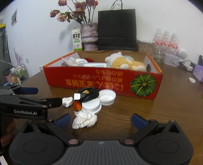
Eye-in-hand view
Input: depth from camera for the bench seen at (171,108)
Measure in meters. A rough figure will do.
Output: 0.18 m
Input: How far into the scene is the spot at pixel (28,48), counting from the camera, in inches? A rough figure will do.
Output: 40 in
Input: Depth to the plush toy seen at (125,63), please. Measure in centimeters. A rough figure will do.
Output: 23 cm
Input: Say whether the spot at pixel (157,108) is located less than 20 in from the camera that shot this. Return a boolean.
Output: true
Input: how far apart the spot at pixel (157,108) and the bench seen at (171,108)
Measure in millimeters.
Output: 41 mm
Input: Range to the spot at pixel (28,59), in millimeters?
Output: 1166 mm
